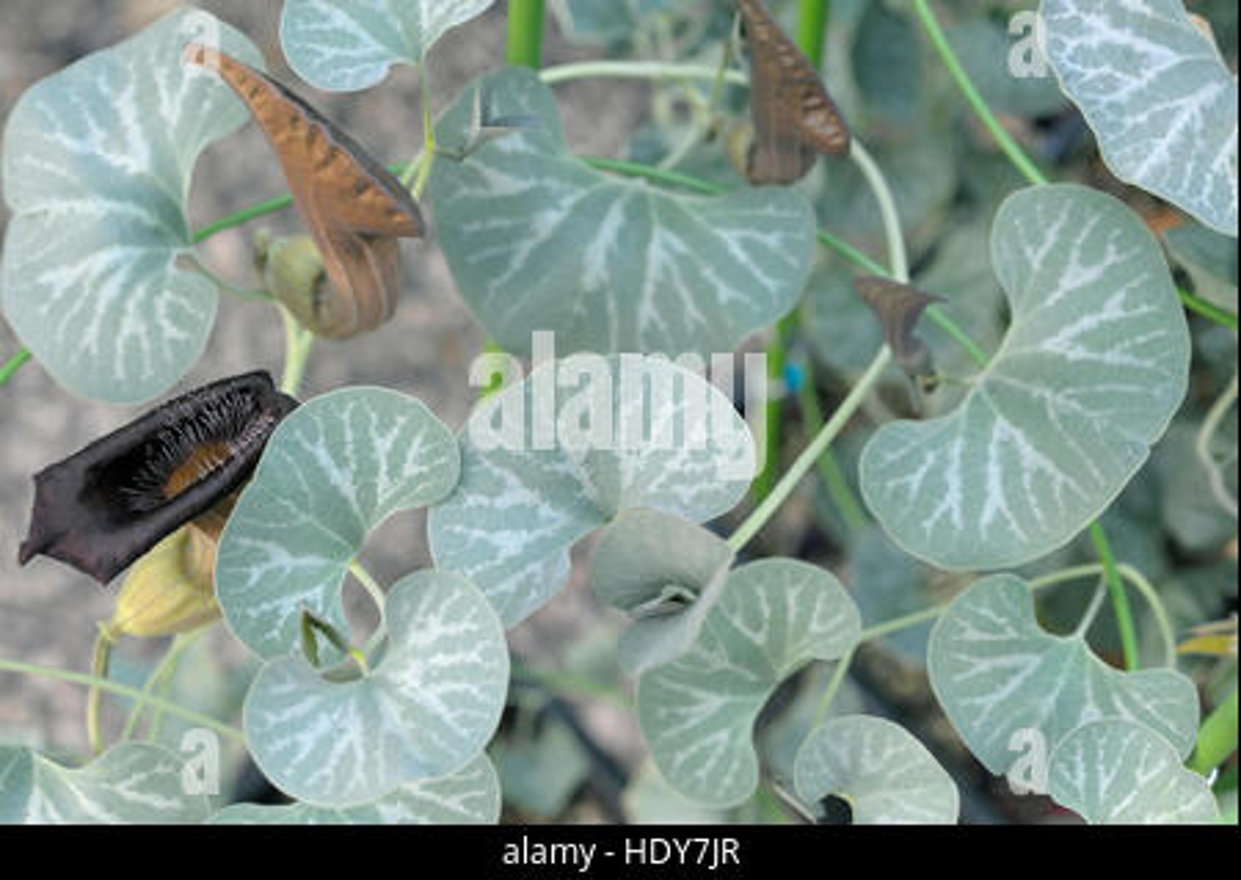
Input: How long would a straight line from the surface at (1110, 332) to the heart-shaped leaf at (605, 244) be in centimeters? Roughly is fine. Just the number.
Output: 6
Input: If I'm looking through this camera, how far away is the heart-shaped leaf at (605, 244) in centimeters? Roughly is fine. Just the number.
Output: 26
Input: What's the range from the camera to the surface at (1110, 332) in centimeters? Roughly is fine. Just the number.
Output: 25
